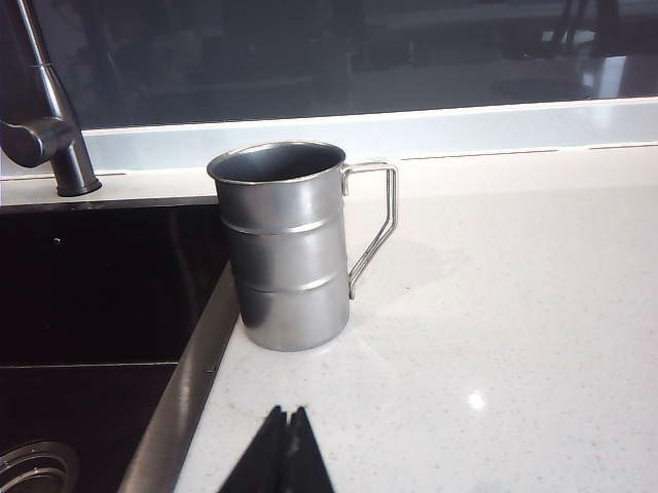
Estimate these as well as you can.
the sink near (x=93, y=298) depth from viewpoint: 504 millimeters
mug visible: yes
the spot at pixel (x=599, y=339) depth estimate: 268 millimeters
